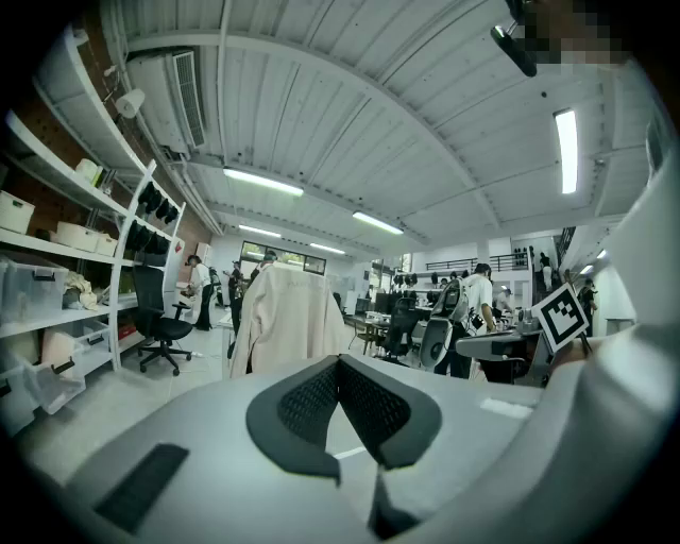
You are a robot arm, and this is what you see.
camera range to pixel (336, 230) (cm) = 471
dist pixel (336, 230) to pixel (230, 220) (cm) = 330
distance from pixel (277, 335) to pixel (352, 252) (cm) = 470
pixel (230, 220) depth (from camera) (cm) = 425
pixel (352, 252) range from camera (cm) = 515
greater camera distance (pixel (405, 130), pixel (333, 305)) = pixel (405, 130)
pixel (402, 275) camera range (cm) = 418
